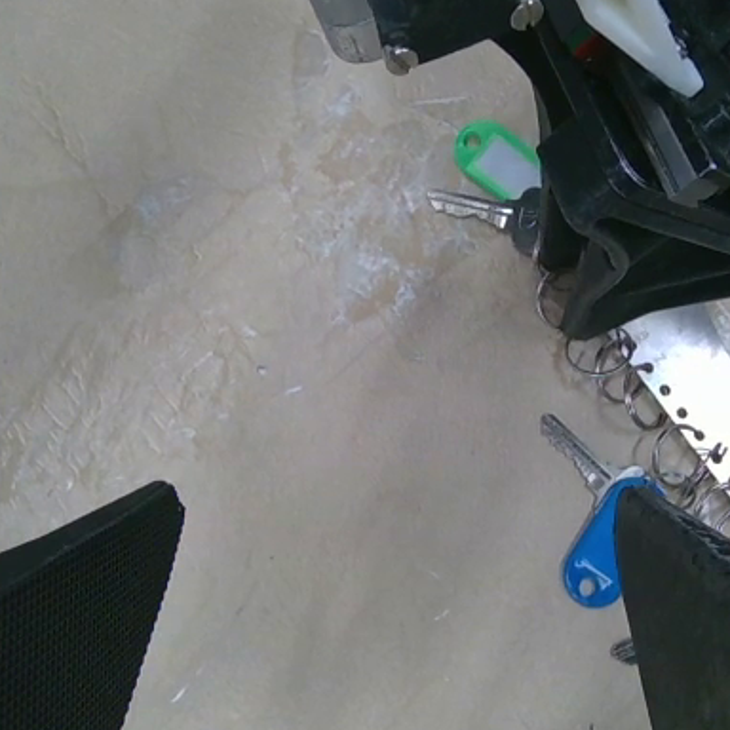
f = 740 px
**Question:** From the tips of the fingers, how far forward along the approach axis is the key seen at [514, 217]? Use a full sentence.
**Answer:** The approach depth from the fingertips to the key seen at [514, 217] is about 14.8 centimetres.

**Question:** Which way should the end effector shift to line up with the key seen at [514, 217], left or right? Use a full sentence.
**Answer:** Compared with the jaws, the key seen at [514, 217] is off to the right.

